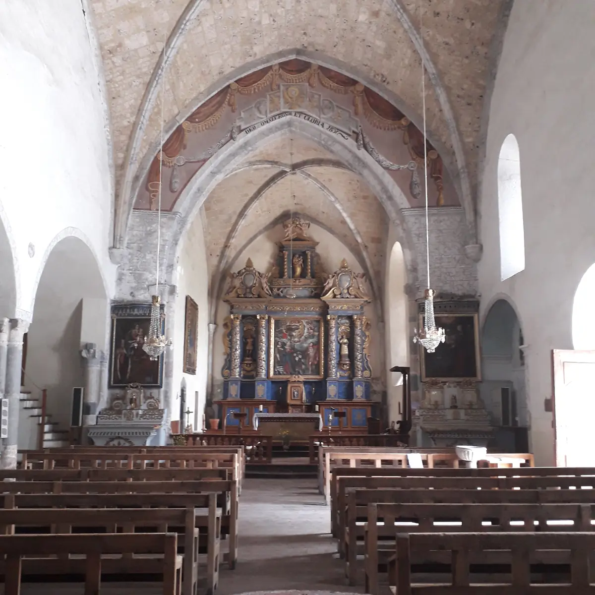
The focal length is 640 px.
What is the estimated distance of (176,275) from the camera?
16.0 meters

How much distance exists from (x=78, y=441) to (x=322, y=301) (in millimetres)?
11446

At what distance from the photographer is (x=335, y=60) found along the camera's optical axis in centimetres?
1572

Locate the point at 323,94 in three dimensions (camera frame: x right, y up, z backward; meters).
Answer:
(0.66, 5.10, -16.22)

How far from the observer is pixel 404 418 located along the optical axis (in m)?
17.4

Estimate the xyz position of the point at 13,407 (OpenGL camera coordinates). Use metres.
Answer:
(-4.48, -1.74, -10.17)

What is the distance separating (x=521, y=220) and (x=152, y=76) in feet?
28.7

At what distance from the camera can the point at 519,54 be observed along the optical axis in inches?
482

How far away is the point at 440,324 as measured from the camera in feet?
49.2

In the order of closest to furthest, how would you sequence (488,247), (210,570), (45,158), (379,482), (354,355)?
(210,570)
(379,482)
(45,158)
(488,247)
(354,355)

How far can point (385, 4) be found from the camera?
13547 mm

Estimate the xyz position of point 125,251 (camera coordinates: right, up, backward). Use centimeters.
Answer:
(-412, 111, -1541)

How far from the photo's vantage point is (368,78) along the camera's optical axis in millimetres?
15742

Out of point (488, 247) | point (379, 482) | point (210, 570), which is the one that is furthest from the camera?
point (488, 247)

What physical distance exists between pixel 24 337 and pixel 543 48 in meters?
12.7

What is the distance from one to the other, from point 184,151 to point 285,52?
345cm

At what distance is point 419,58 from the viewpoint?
47.2 feet

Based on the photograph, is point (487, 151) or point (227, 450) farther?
point (487, 151)

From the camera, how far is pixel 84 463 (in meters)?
9.34

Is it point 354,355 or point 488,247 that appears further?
point 354,355

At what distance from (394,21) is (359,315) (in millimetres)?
11515

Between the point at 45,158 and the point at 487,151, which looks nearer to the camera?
the point at 45,158

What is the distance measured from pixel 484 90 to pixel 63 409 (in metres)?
12.0
